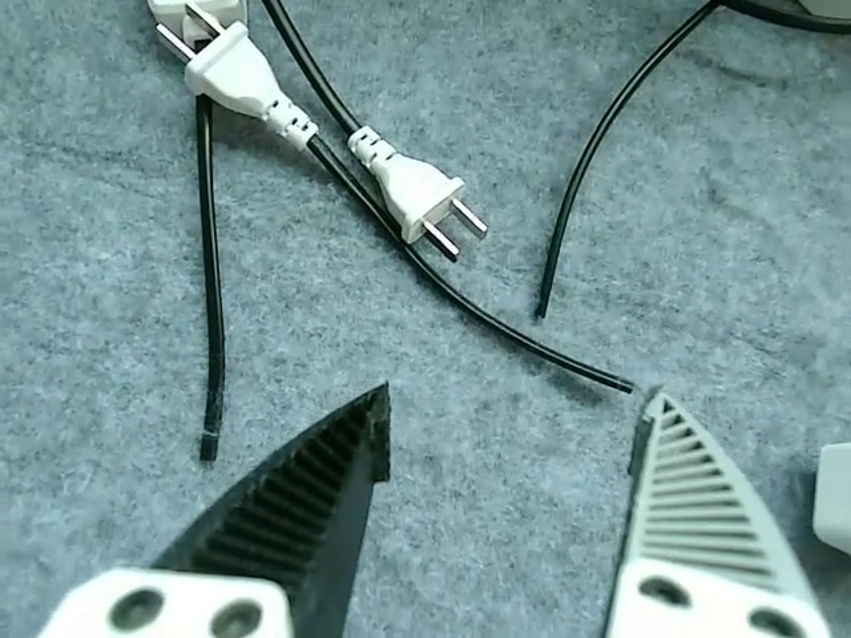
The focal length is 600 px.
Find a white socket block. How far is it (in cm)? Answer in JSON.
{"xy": [831, 512], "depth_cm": 17.7}
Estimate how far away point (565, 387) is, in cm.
18.9
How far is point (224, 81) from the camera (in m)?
0.179
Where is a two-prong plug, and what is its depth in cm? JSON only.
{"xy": [229, 72], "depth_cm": 18.0}
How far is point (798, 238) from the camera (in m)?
0.205
